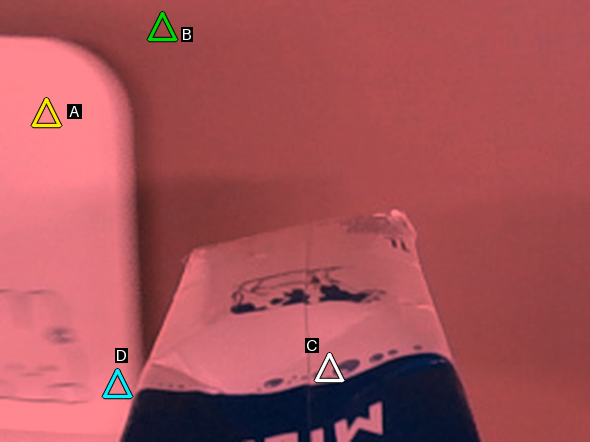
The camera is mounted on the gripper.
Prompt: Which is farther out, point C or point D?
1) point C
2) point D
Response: 2)

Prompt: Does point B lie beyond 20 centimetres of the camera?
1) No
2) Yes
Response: 2)

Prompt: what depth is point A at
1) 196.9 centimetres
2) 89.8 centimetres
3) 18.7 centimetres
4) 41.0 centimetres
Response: 4)

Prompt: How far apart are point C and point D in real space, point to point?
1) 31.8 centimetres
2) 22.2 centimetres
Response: 1)

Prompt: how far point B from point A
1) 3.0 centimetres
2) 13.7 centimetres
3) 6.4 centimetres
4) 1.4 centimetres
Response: 3)

